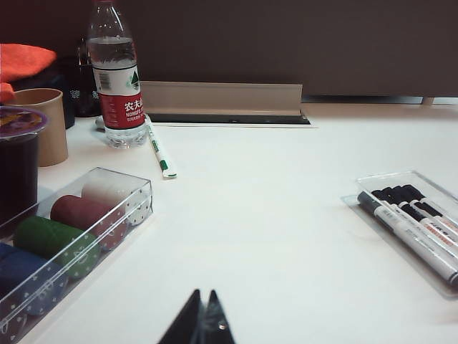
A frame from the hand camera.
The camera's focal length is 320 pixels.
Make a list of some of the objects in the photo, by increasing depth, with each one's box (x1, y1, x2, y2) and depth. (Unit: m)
1. blue cylindrical roll: [0, 243, 68, 315]; 0.249 m
2. clear plastic box: [0, 168, 152, 344]; 0.278 m
3. green cylindrical roll: [14, 216, 100, 279]; 0.283 m
4. dark purple cup: [0, 106, 47, 239]; 0.313 m
5. dark red cylindrical roll: [50, 195, 127, 250]; 0.318 m
6. white cylindrical roll: [82, 176, 152, 225]; 0.346 m
7. clear plastic box: [356, 171, 458, 291]; 0.361 m
8. plastic water bottle: [87, 0, 146, 148]; 0.448 m
9. white and green pen: [145, 115, 177, 178]; 0.459 m
10. brown paper cup: [7, 88, 68, 167]; 0.467 m
11. orange cloth: [0, 44, 57, 102]; 0.591 m

